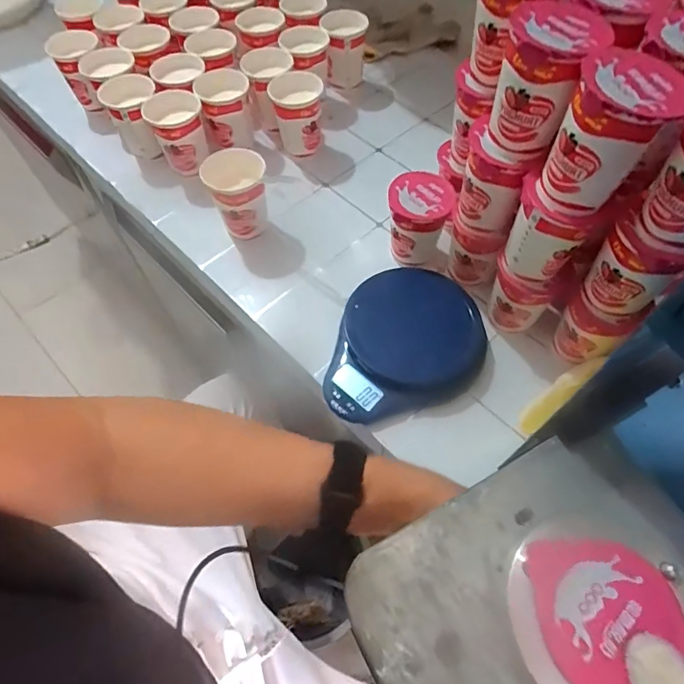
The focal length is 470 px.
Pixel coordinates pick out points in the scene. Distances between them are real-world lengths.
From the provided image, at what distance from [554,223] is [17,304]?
186.4 centimetres

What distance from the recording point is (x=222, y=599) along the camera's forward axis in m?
0.493

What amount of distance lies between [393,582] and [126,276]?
5.663 ft

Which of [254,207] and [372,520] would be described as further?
[254,207]

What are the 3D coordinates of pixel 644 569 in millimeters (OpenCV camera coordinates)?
(162, 121, 246)

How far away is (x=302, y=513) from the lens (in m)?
0.328

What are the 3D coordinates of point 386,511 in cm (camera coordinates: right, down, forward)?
(3.1, 11.6, 32.0)

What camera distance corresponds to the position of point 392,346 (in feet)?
1.540

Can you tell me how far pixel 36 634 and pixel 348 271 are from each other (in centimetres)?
43.7

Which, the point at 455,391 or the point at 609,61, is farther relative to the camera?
the point at 455,391

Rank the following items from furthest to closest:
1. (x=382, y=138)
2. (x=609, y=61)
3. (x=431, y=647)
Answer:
1. (x=382, y=138)
2. (x=609, y=61)
3. (x=431, y=647)

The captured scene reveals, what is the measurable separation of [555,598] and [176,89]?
652 mm

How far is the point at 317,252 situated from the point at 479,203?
0.708 ft

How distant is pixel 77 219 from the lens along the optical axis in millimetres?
1644

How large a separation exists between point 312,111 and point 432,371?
0.362 metres

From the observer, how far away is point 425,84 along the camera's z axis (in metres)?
0.724

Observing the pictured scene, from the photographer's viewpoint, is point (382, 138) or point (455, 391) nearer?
point (455, 391)

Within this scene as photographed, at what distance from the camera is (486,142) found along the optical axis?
0.399 m

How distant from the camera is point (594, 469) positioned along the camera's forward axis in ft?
0.959

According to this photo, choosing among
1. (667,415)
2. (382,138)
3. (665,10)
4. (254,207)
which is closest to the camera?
(665,10)

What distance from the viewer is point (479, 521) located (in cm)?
28.0

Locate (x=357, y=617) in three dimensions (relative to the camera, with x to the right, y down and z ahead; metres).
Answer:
(0.008, 0.151, 0.257)

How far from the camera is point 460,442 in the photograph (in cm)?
45.4
